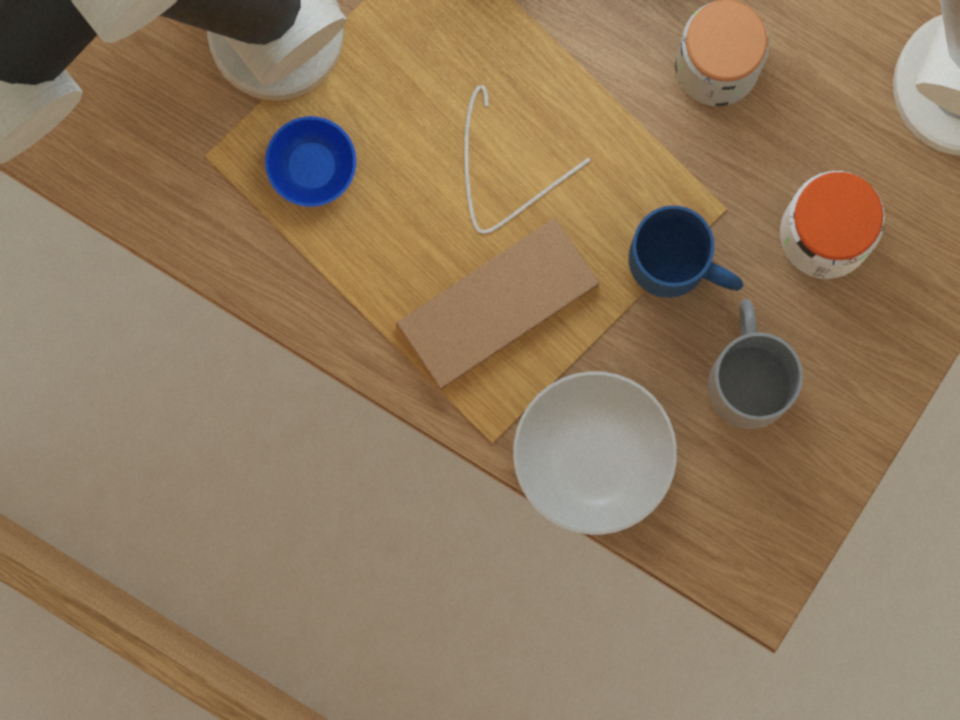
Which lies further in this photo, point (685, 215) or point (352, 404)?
point (352, 404)

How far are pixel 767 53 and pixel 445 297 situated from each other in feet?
1.233

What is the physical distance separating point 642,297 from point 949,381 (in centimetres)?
97.2

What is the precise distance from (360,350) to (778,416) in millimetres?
399

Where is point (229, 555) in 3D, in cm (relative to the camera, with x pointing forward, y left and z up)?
(429.3, 29.4, -23.0)

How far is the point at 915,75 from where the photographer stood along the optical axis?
342.5cm

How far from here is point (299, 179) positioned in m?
3.440

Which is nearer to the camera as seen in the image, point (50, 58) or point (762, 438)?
point (50, 58)

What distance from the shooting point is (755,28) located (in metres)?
3.329

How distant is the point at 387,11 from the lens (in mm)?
3461

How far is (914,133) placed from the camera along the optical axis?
344.6cm

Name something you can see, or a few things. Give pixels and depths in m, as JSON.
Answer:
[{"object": "mug", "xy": [676, 253], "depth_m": 3.435}]

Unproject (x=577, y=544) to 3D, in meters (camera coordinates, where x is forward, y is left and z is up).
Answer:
(4.297, -0.115, -0.217)

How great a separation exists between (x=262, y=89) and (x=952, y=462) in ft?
4.037

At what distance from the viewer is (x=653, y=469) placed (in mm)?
3406

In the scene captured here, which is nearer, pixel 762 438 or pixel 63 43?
pixel 63 43

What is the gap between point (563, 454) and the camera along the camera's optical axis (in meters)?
3.419

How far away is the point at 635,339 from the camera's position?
11.266 ft
